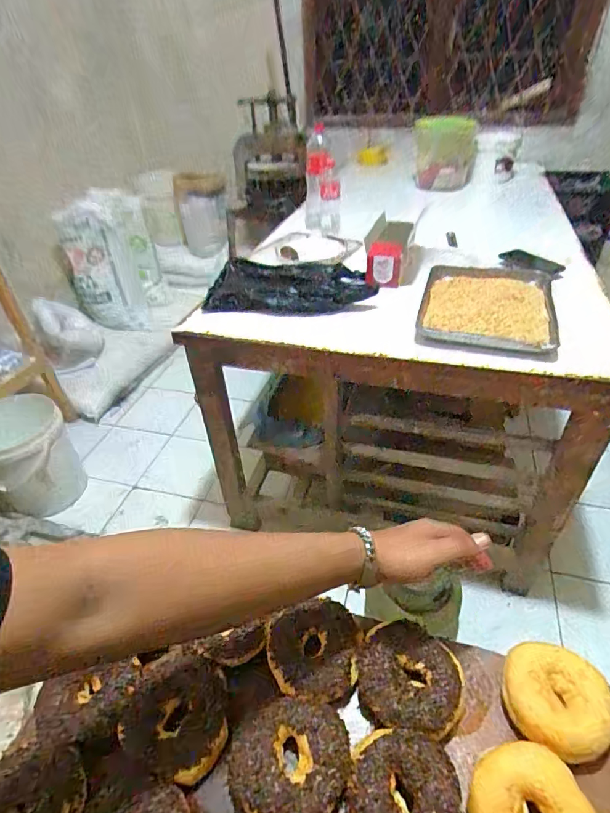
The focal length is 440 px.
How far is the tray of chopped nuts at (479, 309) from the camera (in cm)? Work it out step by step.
Endpoints: (417, 313), (558, 329)
Physical size ≈ 33.8 cm
Size in pixels = √((558 - 417)² + (329 - 313)²) = 142 px
Distance = focal length · physical size / size in pixels = 440 · 33.8 / 142 = 104.7 cm
